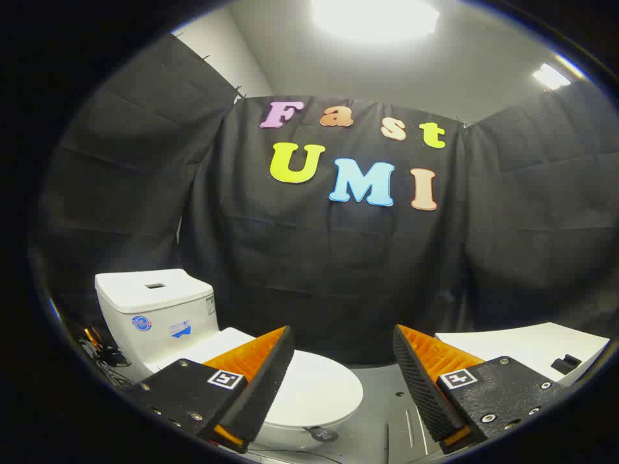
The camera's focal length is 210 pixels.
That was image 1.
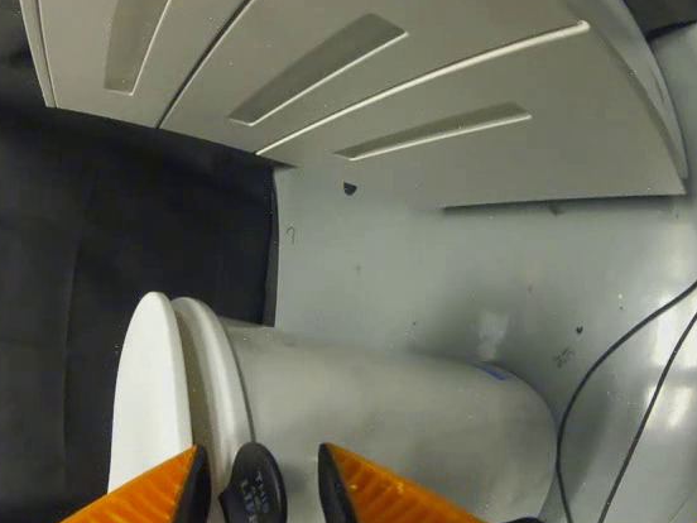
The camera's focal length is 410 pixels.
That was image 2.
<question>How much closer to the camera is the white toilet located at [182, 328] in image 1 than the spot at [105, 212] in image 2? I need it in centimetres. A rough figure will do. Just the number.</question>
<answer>48</answer>
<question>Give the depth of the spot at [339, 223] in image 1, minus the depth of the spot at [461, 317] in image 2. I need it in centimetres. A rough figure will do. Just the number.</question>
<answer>56</answer>
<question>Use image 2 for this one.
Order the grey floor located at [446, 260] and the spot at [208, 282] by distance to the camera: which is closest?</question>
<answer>grey floor located at [446, 260]</answer>
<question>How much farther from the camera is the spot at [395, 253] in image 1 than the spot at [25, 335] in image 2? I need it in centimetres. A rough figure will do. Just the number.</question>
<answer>33</answer>
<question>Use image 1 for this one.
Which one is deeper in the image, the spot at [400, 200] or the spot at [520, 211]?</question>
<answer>spot at [400, 200]</answer>
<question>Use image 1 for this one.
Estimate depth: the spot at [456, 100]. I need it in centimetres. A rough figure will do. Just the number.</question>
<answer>127</answer>
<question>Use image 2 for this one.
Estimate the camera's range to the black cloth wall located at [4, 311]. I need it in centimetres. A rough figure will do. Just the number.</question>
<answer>74</answer>
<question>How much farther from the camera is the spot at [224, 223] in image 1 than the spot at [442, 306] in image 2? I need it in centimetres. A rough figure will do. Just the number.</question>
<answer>58</answer>
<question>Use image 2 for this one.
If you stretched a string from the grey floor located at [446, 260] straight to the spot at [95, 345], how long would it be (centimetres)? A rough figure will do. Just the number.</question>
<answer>86</answer>
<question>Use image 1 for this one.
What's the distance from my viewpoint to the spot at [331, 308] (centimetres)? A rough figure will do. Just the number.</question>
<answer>111</answer>
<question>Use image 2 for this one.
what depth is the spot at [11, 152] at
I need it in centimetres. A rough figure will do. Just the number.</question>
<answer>80</answer>
